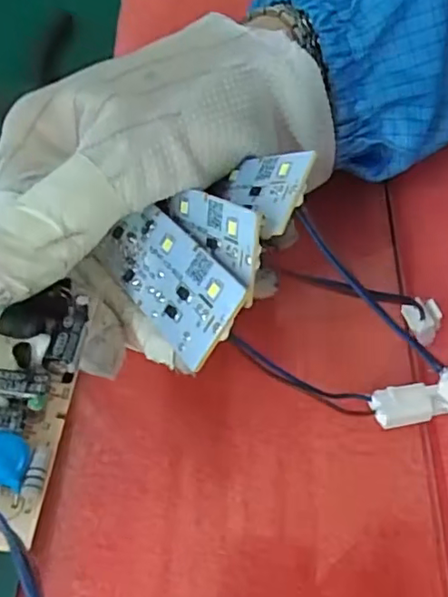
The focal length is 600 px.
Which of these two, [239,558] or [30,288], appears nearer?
[30,288]

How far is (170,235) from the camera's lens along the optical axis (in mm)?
165

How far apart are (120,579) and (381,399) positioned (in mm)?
91

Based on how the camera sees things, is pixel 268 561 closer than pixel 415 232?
Yes

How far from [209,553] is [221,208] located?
0.321ft

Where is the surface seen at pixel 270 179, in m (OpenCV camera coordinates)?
(0.013, -0.032, 0.162)

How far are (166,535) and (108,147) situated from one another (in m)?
0.111

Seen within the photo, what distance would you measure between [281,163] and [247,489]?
97 mm

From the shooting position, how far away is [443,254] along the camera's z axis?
0.756 feet

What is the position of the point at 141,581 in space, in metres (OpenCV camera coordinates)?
(-0.023, 0.079, 0.171)

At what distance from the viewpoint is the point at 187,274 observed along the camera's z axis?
157 mm

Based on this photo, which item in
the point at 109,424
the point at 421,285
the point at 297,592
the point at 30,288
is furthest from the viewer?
the point at 421,285

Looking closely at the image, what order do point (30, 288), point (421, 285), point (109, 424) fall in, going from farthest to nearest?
point (421, 285) → point (109, 424) → point (30, 288)

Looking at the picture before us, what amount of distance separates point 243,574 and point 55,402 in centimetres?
7.4

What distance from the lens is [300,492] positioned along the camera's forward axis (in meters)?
0.180

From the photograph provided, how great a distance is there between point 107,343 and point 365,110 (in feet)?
0.395

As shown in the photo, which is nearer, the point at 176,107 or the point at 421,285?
the point at 176,107

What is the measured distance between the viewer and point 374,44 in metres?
0.200

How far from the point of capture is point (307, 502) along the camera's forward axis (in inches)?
7.03

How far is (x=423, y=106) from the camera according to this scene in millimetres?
210

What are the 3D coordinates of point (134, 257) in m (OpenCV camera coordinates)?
(-0.025, -0.012, 0.173)

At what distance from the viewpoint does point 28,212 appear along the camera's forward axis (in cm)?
14.8

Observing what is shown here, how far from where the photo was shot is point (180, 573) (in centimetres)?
17.1
